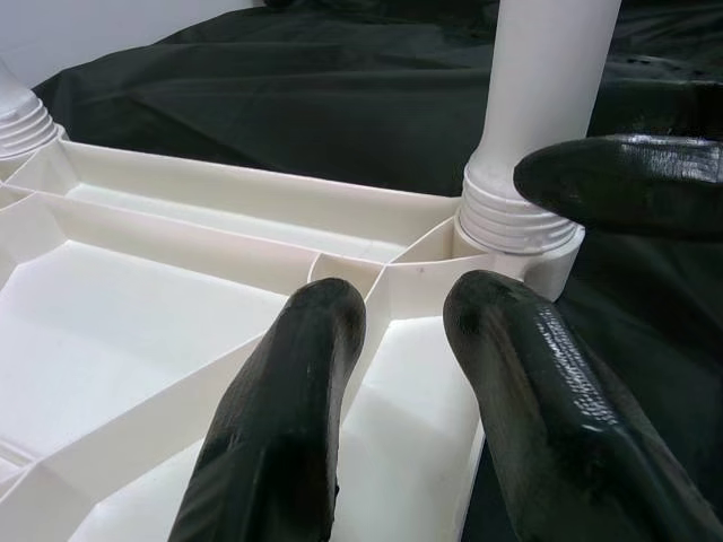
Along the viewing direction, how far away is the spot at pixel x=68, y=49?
approx. 49.1 cm
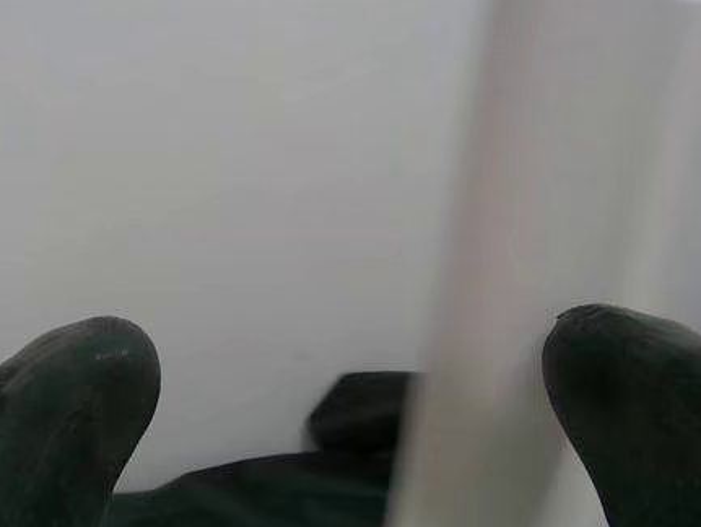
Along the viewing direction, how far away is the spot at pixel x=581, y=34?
approx. 10.1 cm
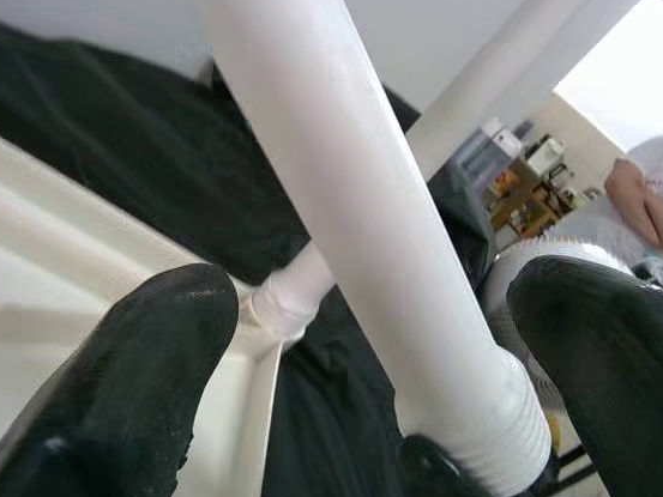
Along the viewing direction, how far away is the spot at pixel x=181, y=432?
approx. 7.6 cm
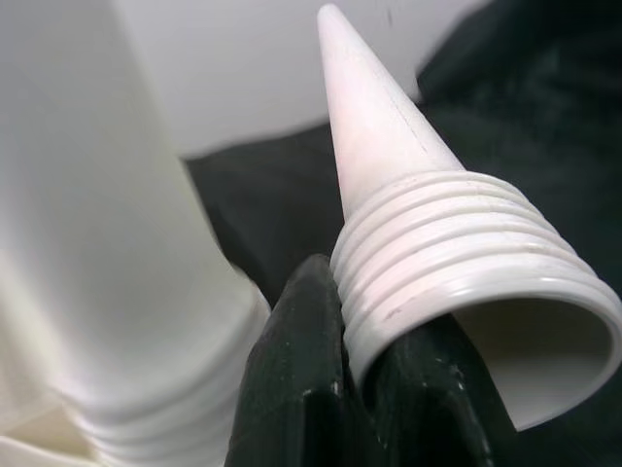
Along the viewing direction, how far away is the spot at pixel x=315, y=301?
approx. 6.4 cm
